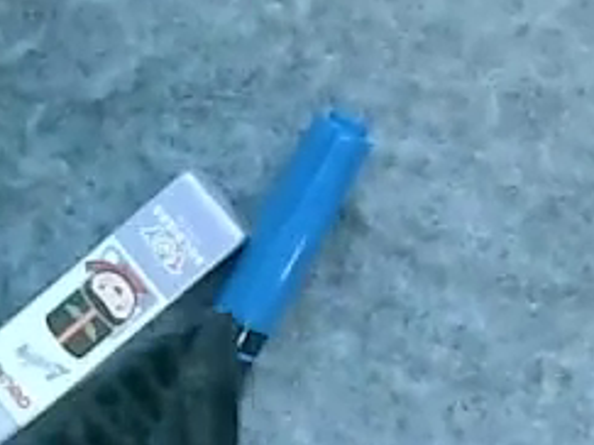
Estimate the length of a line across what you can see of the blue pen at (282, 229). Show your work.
True size: about 1.2 cm
Edge pixels: (256, 215), (317, 248)
Size in the image = sqrt((317 - 256)^2 + (248 - 215)^2) = 69 px
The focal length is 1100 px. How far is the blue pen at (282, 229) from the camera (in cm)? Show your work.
Depth = focal length * true size / size in the image = 1100 * 1.2 / 69 = 19.1 cm
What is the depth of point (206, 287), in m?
0.202
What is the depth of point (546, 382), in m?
0.193
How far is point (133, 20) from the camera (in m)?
0.207
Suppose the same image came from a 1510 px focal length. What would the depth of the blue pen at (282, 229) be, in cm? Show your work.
Depth = focal length * true size / size in the image = 1510 * 1.2 / 69 = 26.3 cm
